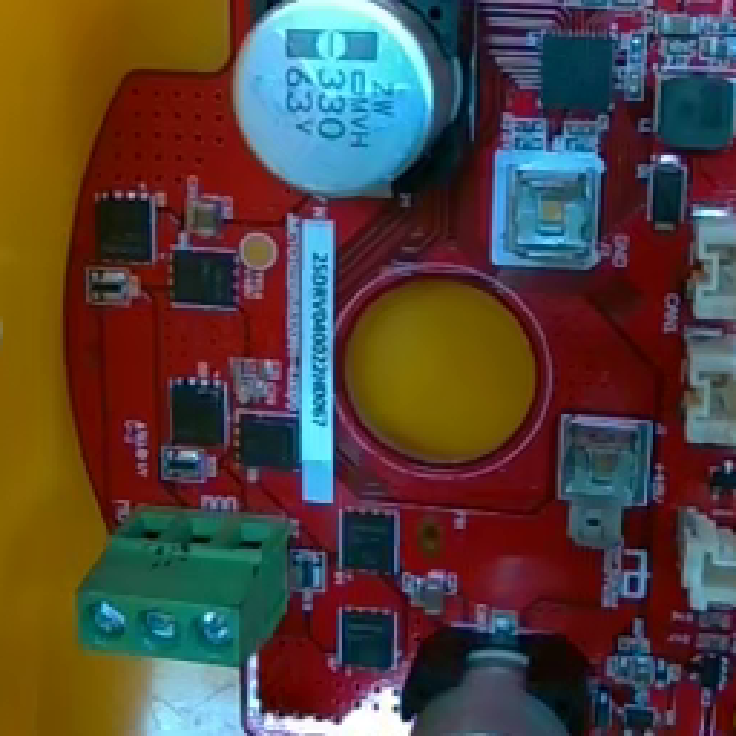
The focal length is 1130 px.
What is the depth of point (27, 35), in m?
0.090
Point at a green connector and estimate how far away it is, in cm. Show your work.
Pixel: (159, 579)
Endpoints: (85, 581), (286, 592)
Apparent size = √((286 − 85)² + (592 − 581)²) = 201 px
Physical size ≈ 1.9 cm
Depth = focal length × physical size ÷ apparent size = 1130 × 1.9 ÷ 201 = 10.7 cm
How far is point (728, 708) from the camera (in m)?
0.109
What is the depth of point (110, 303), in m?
0.108
